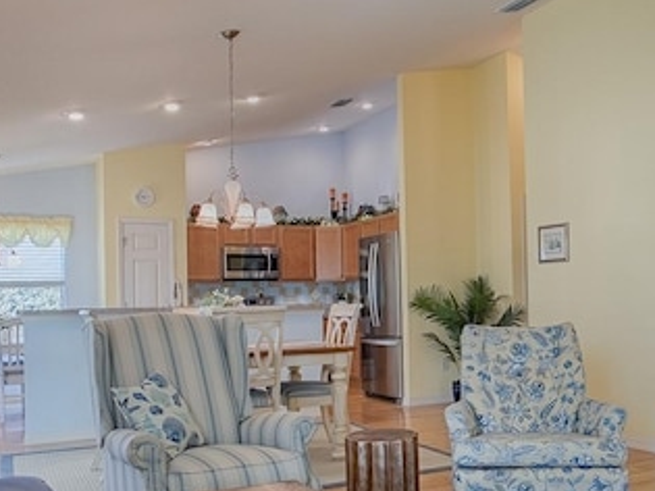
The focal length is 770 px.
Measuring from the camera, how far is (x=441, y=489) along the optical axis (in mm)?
4083

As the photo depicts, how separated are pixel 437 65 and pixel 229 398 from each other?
4.84m

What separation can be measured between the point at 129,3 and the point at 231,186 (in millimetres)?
1767

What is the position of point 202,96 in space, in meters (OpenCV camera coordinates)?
(-0.99, -1.20, 6.81)

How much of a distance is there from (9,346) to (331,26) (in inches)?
160

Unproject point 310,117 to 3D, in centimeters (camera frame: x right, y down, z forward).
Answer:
(-14, -140, 891)

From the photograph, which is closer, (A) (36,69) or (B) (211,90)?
(A) (36,69)

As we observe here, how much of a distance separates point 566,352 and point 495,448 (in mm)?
717

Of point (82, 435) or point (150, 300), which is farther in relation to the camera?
point (150, 300)

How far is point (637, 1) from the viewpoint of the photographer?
201 inches

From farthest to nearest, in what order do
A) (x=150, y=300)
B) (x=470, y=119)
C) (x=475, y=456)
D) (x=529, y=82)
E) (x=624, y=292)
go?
(x=150, y=300)
(x=470, y=119)
(x=529, y=82)
(x=624, y=292)
(x=475, y=456)

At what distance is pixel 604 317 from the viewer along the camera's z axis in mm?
5272

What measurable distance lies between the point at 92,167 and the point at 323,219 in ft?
8.88

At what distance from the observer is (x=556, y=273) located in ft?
19.0

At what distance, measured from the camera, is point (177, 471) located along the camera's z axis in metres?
2.77

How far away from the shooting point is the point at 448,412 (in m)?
3.45

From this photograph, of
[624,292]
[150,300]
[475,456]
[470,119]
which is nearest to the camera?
[475,456]

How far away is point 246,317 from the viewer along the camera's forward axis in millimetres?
5284

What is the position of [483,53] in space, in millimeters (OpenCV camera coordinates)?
(1441, -1743, 7096)

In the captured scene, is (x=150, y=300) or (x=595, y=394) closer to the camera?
(x=595, y=394)

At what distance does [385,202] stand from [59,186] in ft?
12.4

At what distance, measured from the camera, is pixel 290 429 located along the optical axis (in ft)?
9.90

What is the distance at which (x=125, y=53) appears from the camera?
17.5 feet
